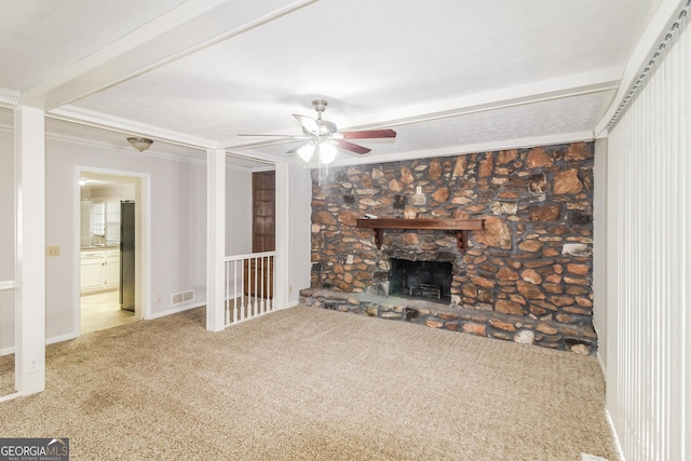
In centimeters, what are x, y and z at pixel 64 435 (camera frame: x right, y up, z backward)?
(-173, -126, -215)

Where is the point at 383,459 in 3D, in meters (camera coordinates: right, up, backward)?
(0.22, -1.30, -1.98)

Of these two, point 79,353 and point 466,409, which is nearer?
point 466,409

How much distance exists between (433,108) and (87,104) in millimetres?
2809

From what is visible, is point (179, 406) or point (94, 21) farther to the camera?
point (179, 406)

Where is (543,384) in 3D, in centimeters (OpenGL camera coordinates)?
(165, -128, -290)

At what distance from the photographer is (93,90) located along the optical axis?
2.22 m

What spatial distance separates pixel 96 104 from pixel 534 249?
4612 mm

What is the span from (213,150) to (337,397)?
3117 mm

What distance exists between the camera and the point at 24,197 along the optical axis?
2604 mm

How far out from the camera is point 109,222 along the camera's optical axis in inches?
290

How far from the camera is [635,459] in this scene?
1.78 metres

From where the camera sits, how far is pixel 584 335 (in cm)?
354

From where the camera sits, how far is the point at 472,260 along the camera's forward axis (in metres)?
4.45

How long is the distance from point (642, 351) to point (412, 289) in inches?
138

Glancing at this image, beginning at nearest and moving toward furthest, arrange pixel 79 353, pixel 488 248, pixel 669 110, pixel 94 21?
pixel 669 110 < pixel 94 21 < pixel 79 353 < pixel 488 248

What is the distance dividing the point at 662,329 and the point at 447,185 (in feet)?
10.7

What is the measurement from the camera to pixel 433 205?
184 inches

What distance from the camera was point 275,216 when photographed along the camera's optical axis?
209 inches

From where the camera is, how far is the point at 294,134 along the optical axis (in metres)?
3.61

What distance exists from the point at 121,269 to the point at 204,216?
1513 mm

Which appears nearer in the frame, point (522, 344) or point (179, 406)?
point (179, 406)

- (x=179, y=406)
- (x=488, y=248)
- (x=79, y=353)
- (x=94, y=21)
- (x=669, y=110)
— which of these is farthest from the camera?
(x=488, y=248)
